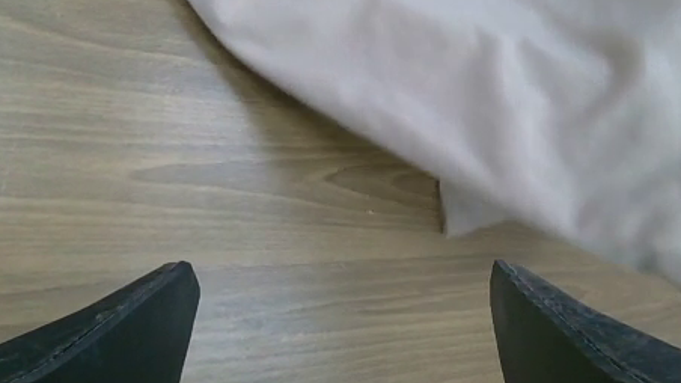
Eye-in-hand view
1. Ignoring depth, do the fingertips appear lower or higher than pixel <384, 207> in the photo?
lower
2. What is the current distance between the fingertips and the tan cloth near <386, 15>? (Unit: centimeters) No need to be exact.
approx. 16 centimeters
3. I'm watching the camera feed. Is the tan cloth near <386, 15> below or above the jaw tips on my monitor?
above
